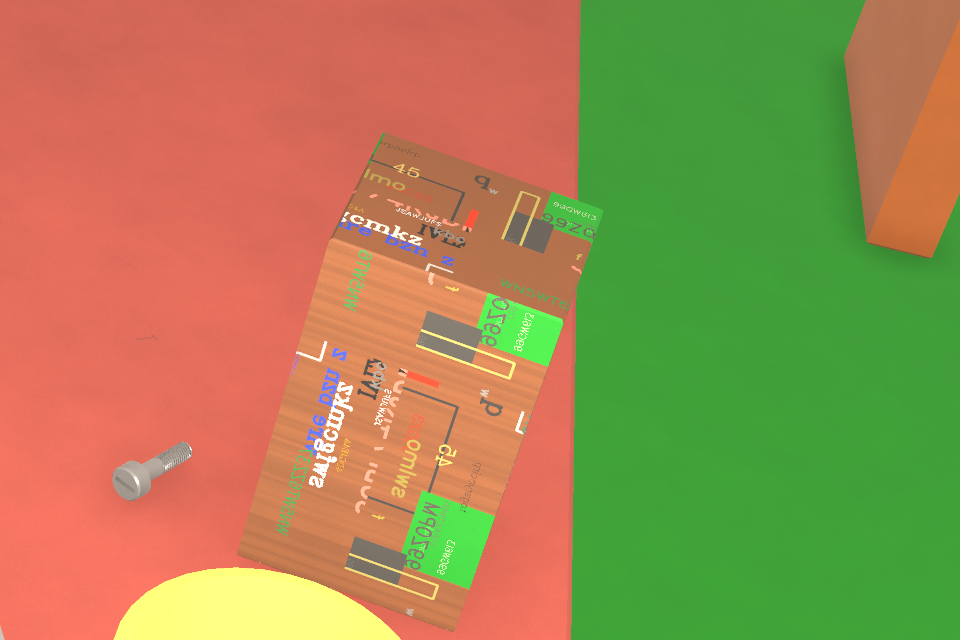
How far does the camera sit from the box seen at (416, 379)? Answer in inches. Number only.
35.5
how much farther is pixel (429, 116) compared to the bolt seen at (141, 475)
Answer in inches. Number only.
9.2
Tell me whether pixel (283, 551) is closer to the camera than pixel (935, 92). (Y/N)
Y
